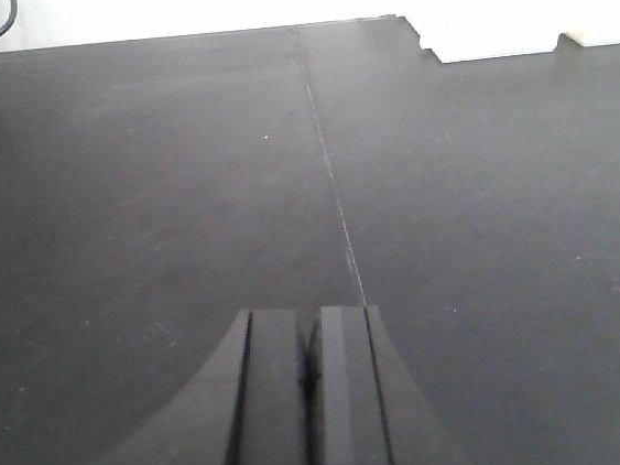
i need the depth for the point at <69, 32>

roughly 73.8 cm

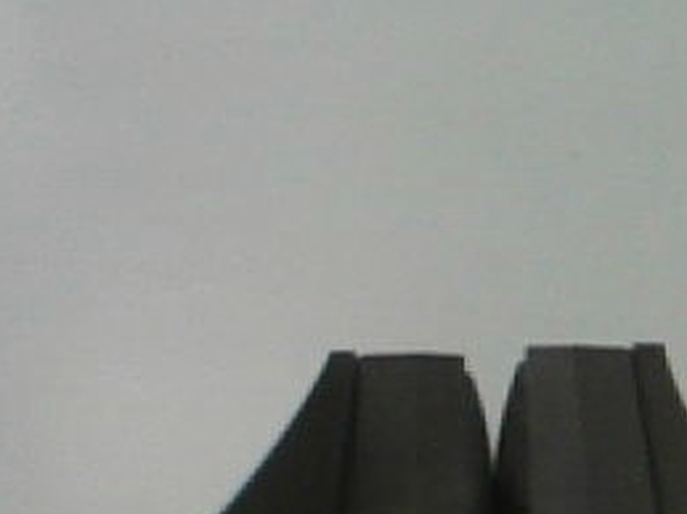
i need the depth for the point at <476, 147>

roughly 166.4 cm

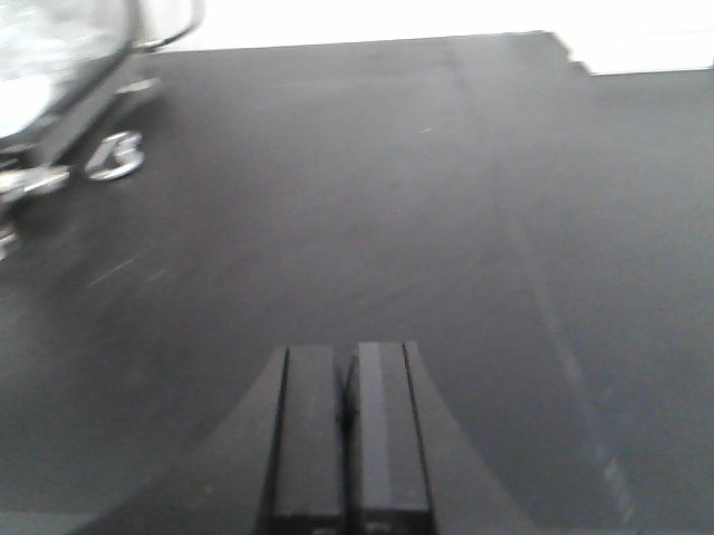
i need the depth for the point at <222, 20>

roughly 82.1 cm

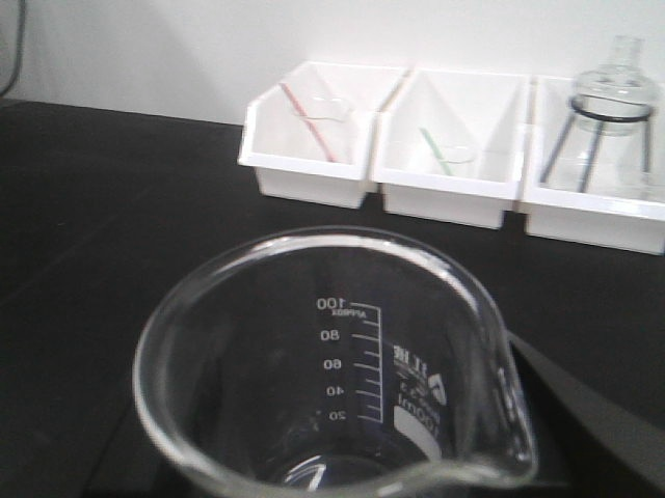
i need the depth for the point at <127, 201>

roughly 65.4 cm

